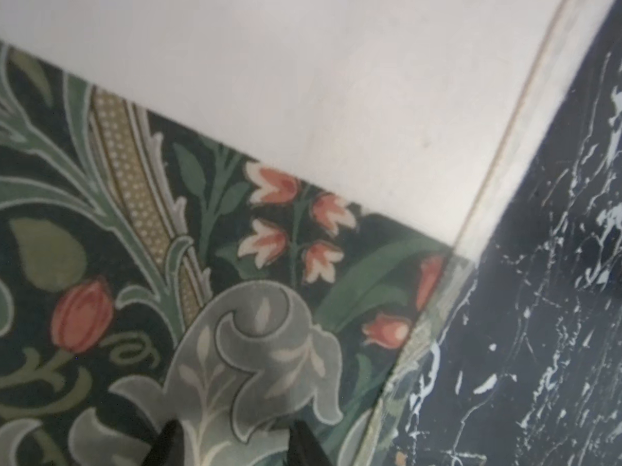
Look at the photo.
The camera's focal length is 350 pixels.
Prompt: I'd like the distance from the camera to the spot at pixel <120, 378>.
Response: 7.5 cm

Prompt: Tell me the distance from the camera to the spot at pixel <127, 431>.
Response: 7.8 cm

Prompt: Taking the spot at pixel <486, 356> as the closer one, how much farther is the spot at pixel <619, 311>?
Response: 6.2 cm

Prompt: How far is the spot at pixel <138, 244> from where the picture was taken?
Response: 7.2 cm

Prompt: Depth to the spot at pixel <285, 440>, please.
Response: 10.8 cm

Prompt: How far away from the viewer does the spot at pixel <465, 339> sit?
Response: 15.8 cm

